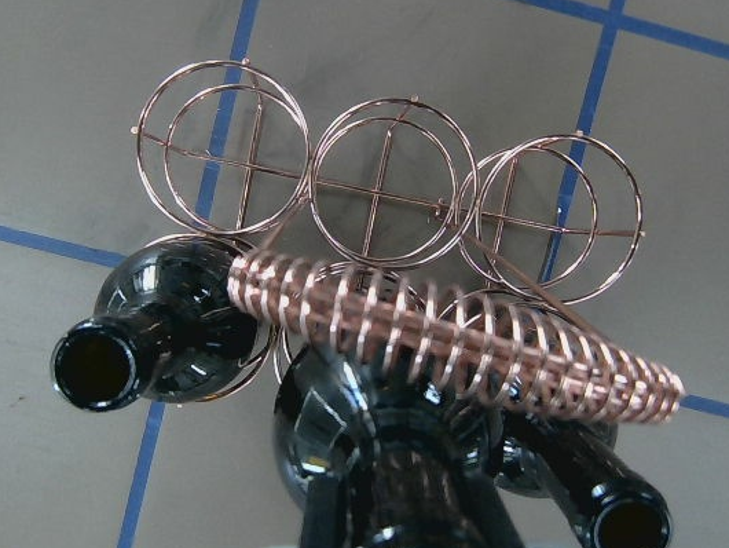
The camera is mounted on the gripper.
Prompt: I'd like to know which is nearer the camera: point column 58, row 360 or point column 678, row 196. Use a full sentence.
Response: The nearer to the camera, of point column 58, row 360 and point column 678, row 196, is point column 58, row 360.

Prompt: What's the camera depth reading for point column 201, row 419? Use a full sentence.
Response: As far as I can tell, point column 201, row 419 is 44.5 cm from the camera.

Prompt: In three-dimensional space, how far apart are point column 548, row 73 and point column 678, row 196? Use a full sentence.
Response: Taking depth into account, point column 548, row 73 and point column 678, row 196 are 12.4 cm apart.

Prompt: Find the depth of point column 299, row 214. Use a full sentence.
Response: The scene depth at point column 299, row 214 is 43.1 cm.

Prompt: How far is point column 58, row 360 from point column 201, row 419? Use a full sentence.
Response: The real-world distance between point column 58, row 360 and point column 201, row 419 is approximately 27.3 cm.

